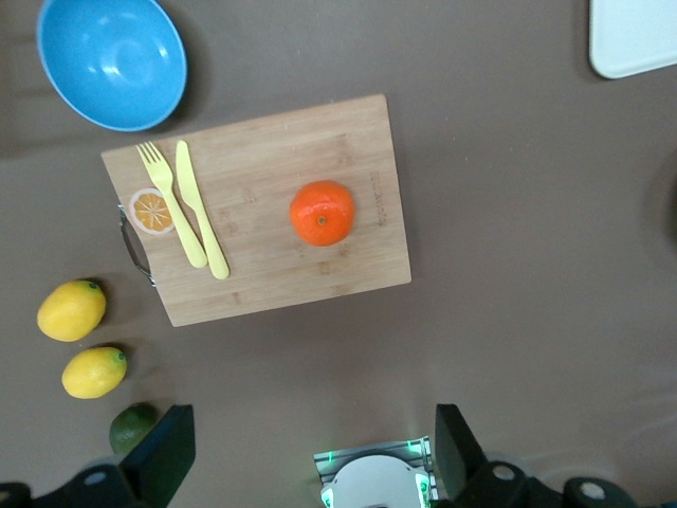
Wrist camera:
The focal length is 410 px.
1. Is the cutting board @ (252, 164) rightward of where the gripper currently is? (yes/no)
no
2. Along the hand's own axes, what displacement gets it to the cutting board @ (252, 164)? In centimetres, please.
left 9.4 centimetres / up 14.3 centimetres / forward 32.5 centimetres
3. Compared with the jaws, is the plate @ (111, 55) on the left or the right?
left
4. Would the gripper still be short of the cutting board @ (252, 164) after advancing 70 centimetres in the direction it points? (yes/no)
no
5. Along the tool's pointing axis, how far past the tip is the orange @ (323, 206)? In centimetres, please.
around 28.5 centimetres
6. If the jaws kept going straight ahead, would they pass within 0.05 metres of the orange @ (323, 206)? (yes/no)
no
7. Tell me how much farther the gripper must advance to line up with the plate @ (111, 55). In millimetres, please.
around 282 millimetres
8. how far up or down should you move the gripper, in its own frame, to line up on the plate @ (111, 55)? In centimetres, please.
up 25.0 centimetres
